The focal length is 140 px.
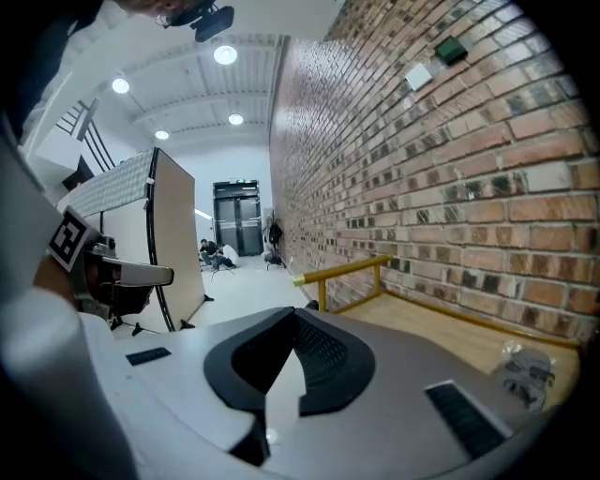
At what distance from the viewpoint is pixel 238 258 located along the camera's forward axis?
374.1 centimetres

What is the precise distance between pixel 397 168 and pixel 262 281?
8.247 ft

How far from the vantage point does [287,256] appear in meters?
2.928

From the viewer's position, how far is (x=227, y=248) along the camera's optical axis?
3562mm

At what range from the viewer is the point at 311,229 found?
1.418 meters

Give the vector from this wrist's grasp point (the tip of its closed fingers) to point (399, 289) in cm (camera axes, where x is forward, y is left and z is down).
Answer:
(36.3, -41.5, 16.1)

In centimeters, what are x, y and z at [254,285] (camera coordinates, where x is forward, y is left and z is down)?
(230.9, 73.3, 86.2)

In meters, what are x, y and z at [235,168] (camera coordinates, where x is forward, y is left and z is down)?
(4.703, 2.262, -2.487)

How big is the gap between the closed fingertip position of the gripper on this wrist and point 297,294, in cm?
193.7

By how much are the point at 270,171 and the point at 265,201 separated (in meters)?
1.110

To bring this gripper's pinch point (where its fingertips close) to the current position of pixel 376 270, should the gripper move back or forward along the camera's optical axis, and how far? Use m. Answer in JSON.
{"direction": "forward", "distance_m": 0.330}

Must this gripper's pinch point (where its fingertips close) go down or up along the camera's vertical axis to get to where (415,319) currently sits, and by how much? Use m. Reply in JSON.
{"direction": "down", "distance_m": 0.160}

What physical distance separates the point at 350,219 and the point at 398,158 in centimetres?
41.8

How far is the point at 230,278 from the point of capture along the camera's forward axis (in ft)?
8.718

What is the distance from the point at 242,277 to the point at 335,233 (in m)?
2.447

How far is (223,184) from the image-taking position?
4688mm

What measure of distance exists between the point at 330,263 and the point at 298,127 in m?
1.610

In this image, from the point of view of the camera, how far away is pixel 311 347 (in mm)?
82

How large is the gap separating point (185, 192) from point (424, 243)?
219.6 centimetres

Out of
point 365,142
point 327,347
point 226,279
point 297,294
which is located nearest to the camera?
point 327,347

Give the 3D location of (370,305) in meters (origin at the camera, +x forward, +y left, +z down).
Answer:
(0.374, -0.223, 0.211)

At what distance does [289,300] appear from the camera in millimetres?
1730

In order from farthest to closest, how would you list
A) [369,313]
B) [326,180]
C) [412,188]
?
[326,180], [412,188], [369,313]

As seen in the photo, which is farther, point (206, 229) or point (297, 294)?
point (206, 229)

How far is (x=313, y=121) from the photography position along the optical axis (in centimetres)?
107.2

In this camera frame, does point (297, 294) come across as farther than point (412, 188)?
Yes

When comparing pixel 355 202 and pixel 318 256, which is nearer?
pixel 355 202
